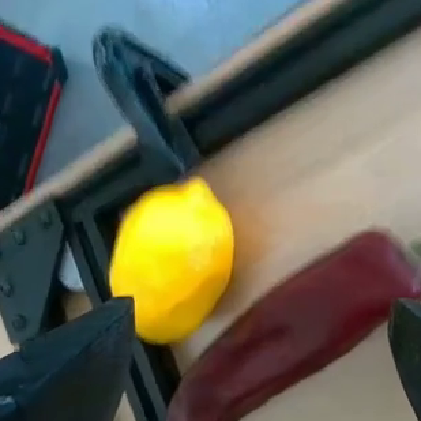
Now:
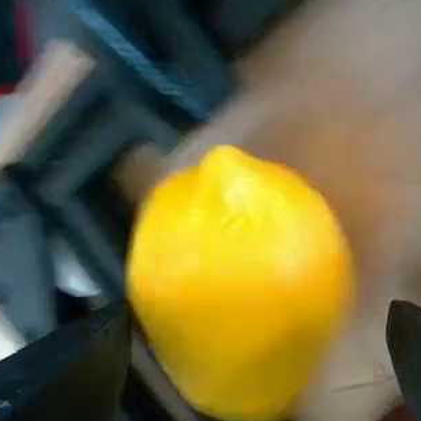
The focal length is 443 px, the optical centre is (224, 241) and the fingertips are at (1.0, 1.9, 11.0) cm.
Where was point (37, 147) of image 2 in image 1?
[81, 185]
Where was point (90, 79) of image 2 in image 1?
[133, 145]
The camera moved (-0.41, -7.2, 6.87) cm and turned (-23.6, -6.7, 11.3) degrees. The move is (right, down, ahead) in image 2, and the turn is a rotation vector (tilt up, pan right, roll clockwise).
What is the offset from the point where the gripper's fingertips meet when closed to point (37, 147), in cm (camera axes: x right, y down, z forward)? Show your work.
In image 1: (81, 185)
Lens distortion: small
Without the rotation = (81, 185) rotated by (23.6, 6.7, -11.3) degrees = (93, 13)
Parallax in y = 13 - 147 = -134 px
Pixels from centre = 13 - 241 = -228 px
Depth = (focal length × move down - pixels from centre × move ahead) / parallax = (443 × (-7.2) - (-228) × 6.87) / (-134) = (-3189.6 - (-1566.36)) / (-134) = -1623.24 / (-134) = 12.1 cm
Right of the camera = (x - centre x) × depth / focal length = (37 - 224) × 12.1 / 443 = -5.1 cm
Down from the camera = (y - centre y) × depth / focal length = (147 - 241) × 12.1 / 443 = -2.6 cm
From the fingertips = (right, down, depth) - fingertips = (-5.1, -2.6, 12.1) - (1.0, 1.9, 11.0) = (-6.1, -4.5, 1.1) cm
Would the fingertips close on that exact spot? no
